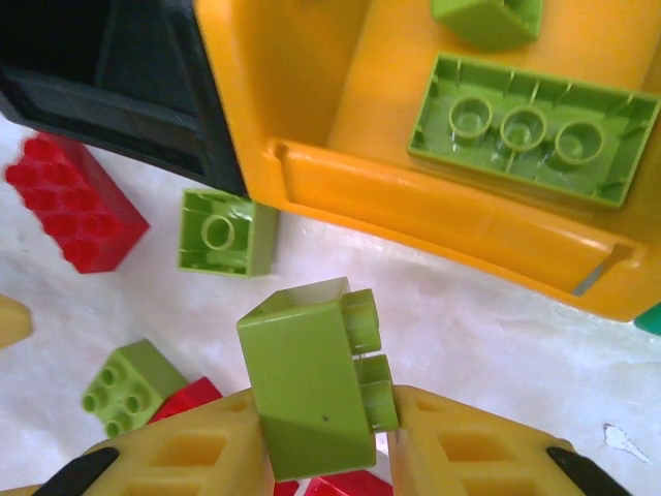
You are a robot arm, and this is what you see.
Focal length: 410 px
Prompt: Which of the black bin at (113, 83) or the long lime brick at (531, 129) is the shorter distance from the camera? Answer in JSON.
Response: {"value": "long lime brick"}

Prompt: Could you estimate how far the orange bin at (413, 212) is from the camera? Use cm. Answer in JSON.
Response: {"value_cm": 11.5}

Prompt: Tell me the distance from the viewpoint to the held brick at (310, 382). Use cm. Answer in JSON.
Response: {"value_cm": 7.5}

Prompt: How much distance separates the camera from the surface at (209, 218)? Use cm. Answer in JSON.
Response: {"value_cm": 15.6}

Prompt: From the viewpoint of this shot, is the surface at (8, 352) under 10 centimetres away? Answer in JSON.
Response: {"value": false}

Prompt: Any idea how far the long lime brick at (531, 129) is from the orange bin at (413, 212)? Use cm. Answer in JSON.
Response: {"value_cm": 4.8}

Prompt: If I'm looking through this camera, how far away is the surface at (640, 143)? Use cm. Answer in JSON.
Response: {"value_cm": 11.1}

